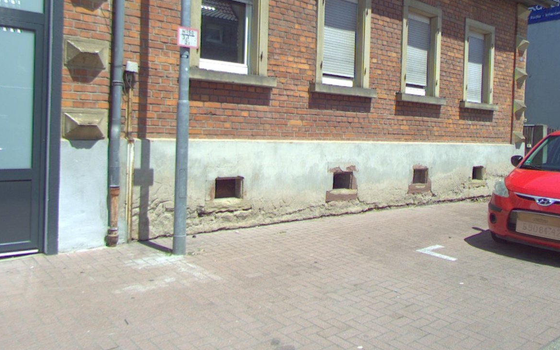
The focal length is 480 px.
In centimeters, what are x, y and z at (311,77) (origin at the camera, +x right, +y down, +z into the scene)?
(47, -142, 715)

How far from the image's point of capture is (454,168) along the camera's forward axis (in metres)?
9.68

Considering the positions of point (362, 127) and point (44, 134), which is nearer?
point (44, 134)

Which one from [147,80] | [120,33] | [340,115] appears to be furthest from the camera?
[340,115]

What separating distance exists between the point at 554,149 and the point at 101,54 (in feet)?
21.4

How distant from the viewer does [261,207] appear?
6679 millimetres

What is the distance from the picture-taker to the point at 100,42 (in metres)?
5.14

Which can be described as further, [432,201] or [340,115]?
[432,201]

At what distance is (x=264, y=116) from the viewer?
21.8 feet

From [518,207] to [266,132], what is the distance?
3.34 meters

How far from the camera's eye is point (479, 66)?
10454 mm

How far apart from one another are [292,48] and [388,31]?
2.29m

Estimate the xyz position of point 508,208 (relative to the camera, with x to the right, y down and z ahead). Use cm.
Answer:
(278, 39, 587)

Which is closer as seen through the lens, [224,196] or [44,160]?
[44,160]

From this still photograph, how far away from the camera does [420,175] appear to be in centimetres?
919

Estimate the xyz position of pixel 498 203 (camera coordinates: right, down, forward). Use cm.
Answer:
(272, 33, 599)

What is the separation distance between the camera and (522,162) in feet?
21.5

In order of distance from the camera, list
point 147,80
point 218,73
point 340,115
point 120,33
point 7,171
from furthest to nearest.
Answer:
point 340,115 > point 218,73 > point 147,80 > point 120,33 > point 7,171

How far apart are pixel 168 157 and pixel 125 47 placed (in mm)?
1303

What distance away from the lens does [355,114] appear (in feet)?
25.5

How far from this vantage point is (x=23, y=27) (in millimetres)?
4693

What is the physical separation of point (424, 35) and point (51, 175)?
7.12 meters

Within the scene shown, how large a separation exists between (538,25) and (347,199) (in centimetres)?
1255
